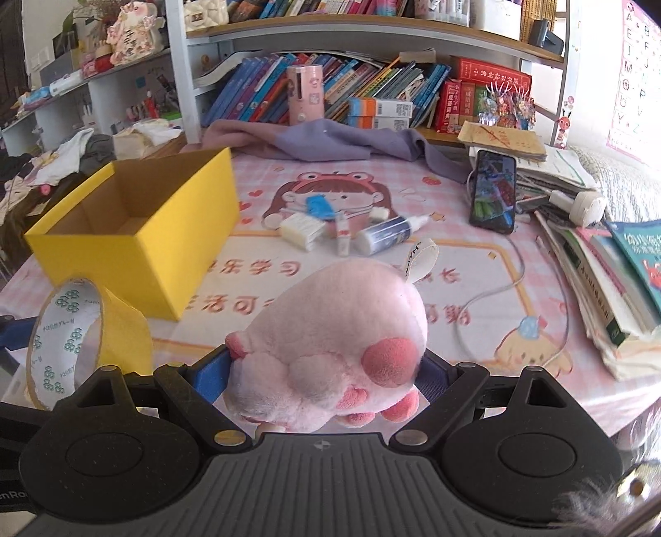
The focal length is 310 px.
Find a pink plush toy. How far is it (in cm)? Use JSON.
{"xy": [331, 331], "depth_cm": 10.6}
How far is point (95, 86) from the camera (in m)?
0.67
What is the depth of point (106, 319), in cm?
12.9
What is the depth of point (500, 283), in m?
0.35
